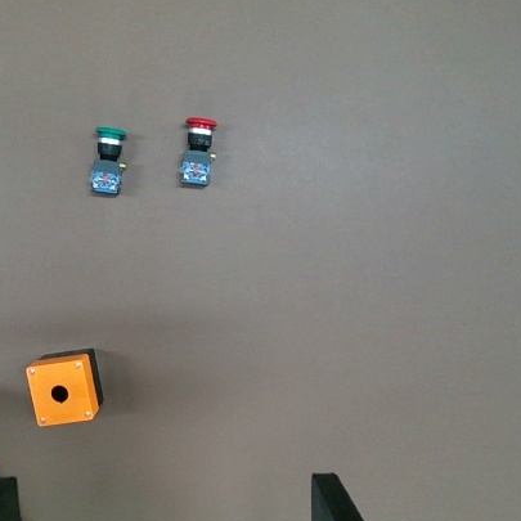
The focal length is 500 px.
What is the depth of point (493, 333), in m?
0.649
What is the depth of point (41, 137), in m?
0.628
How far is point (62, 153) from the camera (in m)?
0.630
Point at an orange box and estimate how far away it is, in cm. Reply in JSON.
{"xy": [64, 385], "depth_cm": 61.3}
